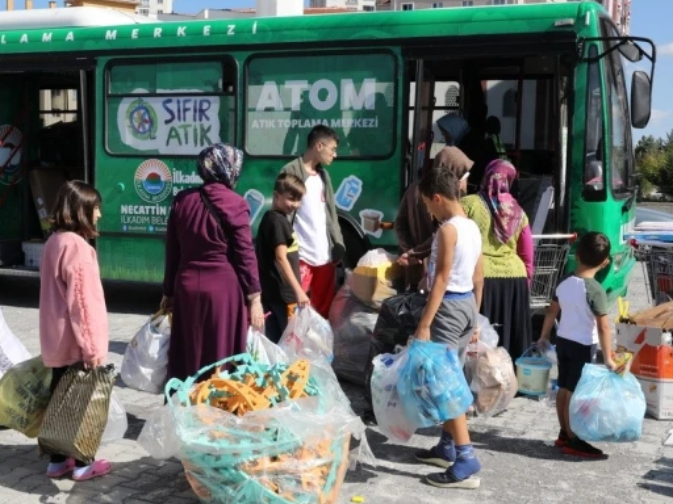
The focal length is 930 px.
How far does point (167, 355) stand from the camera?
540 cm

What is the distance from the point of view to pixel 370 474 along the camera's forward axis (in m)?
5.06

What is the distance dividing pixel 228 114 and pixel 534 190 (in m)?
3.05

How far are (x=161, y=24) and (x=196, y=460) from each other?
636cm

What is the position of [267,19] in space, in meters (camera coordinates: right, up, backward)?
(-0.67, 2.27, -9.05)

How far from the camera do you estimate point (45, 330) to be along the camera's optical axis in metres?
4.72

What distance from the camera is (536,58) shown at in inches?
374

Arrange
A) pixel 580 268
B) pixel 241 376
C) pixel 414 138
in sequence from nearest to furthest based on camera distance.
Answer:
1. pixel 241 376
2. pixel 580 268
3. pixel 414 138

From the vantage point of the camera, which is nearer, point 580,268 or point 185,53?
point 580,268

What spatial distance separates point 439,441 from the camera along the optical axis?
5302 millimetres

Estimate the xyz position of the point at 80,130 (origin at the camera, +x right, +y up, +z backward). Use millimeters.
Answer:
(-2998, 1426, -10841)

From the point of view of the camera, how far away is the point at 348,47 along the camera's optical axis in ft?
28.2

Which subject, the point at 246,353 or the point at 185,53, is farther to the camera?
the point at 185,53

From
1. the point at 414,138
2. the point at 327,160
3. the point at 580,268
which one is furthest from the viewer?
the point at 414,138

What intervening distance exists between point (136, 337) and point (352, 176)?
347 cm

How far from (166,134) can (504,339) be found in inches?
176

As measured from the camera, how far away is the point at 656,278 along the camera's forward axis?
8.18 meters

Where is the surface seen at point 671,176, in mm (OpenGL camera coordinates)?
(18992, 4292, -53251)

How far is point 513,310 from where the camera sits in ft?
21.4

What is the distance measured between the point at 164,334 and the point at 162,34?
476 centimetres

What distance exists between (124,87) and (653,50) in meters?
5.17

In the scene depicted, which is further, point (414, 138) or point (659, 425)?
point (414, 138)

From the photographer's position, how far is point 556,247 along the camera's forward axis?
7849 millimetres
